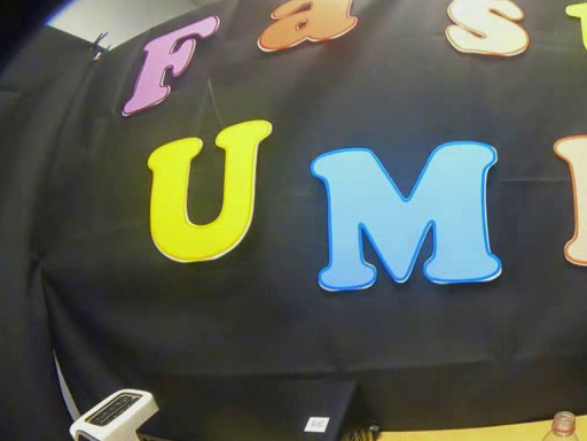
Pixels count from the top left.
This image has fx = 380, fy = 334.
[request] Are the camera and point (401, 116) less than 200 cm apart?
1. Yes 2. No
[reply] 1
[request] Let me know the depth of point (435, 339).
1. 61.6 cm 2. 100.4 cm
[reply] 1
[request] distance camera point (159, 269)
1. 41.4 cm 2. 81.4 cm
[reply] 2
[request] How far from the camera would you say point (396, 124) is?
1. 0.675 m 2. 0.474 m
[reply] 1
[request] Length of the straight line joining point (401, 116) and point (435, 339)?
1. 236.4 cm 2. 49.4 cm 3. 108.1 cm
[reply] 2
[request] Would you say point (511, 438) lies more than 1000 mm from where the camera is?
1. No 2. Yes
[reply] 1
